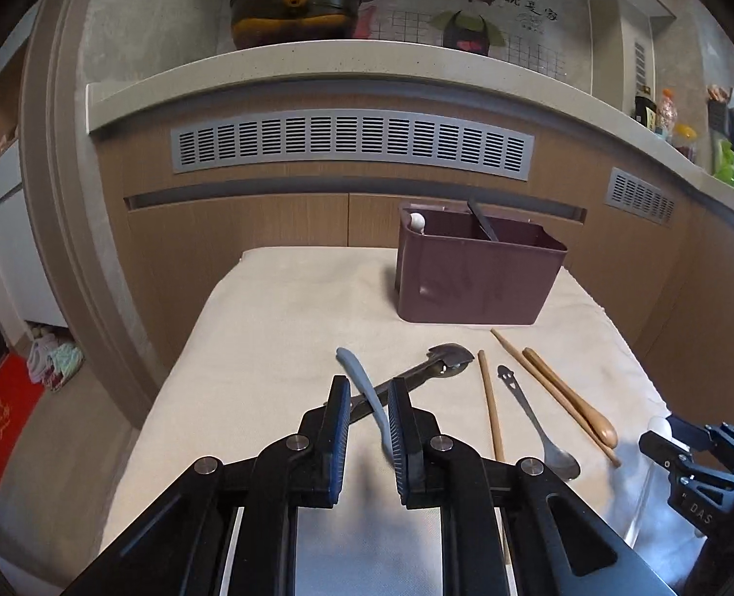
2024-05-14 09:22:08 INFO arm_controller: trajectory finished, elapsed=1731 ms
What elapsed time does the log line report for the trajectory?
1731 ms

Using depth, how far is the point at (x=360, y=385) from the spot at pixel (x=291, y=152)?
approximately 13.7 in

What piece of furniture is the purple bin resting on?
The purple bin is resting on a table covered with a pale cloth.

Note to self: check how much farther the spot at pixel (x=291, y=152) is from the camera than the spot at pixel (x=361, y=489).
approximately 9.0 in

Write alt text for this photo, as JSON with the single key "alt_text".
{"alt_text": "A black robotic gripper reaches over a cloth-covered table with scattered utensils and a dark purple bin, in front of wooden cabinets."}

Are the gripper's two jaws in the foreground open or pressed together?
The jaws are open, with a gap between them.

